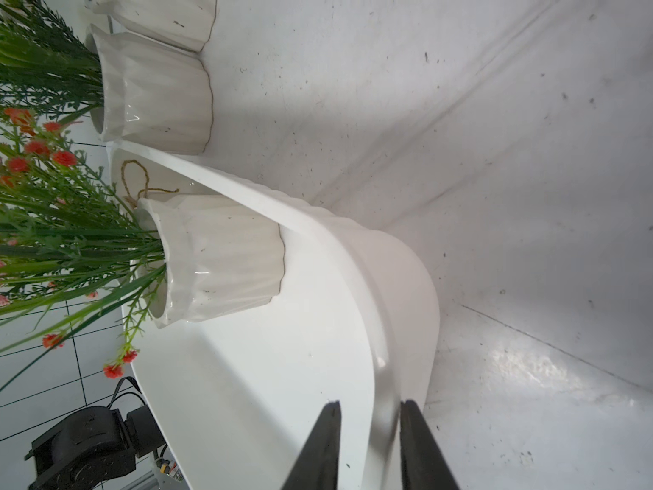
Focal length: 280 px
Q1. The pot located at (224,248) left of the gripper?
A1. yes

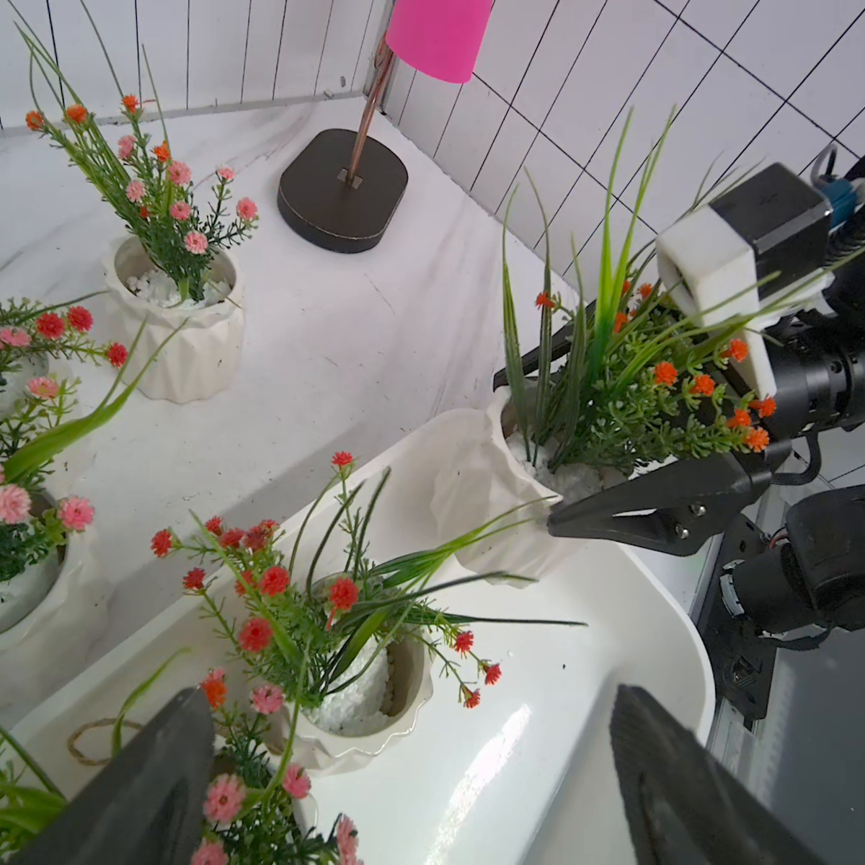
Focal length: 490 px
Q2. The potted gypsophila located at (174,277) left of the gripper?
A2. yes

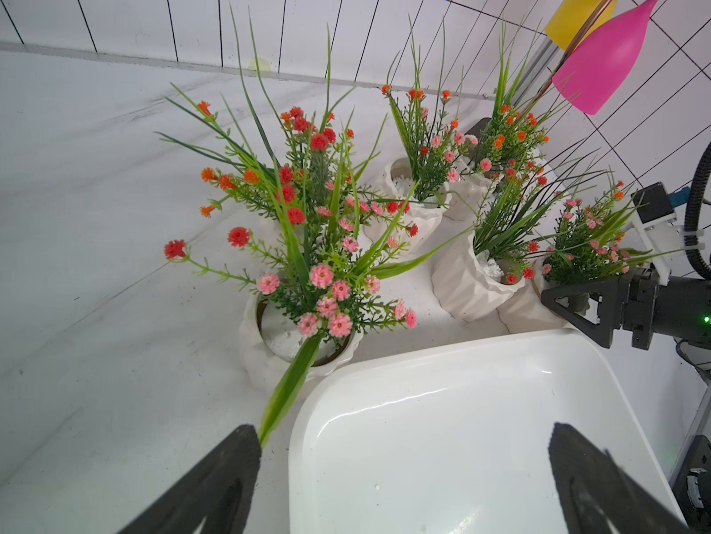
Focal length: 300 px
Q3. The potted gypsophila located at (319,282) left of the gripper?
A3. yes

